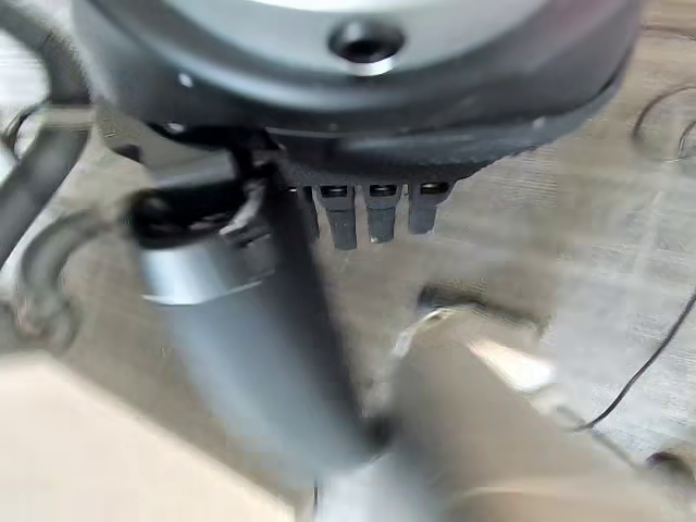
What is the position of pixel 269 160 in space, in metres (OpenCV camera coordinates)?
(-0.014, -0.020, 0.060)

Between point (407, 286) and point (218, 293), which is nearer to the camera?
point (218, 293)

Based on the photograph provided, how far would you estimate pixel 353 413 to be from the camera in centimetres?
10.0

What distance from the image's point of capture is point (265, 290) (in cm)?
6.6

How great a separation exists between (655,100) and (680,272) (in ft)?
0.916

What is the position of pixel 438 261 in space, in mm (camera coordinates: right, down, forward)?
(174, -19, 621)

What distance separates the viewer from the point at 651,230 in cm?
52.0

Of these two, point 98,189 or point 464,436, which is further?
point 98,189

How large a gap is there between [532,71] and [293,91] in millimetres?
34

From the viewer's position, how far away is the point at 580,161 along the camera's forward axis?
21.77 inches

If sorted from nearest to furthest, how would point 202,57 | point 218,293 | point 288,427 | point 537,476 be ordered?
point 202,57
point 218,293
point 288,427
point 537,476

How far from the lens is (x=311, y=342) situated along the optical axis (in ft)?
0.257

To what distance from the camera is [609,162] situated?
0.539 m

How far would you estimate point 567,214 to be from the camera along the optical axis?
0.559 m

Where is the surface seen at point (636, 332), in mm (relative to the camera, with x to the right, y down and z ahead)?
(471, 99, 528)

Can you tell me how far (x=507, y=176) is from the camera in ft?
1.930

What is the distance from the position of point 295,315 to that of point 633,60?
29.70 inches

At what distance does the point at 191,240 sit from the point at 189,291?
1.0 centimetres

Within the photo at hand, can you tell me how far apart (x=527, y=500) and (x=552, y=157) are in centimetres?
60.8

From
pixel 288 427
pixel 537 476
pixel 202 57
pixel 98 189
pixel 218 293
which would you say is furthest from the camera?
pixel 98 189

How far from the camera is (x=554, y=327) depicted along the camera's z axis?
56.2 centimetres

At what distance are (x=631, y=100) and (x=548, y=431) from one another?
0.673m

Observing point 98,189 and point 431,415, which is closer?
point 431,415
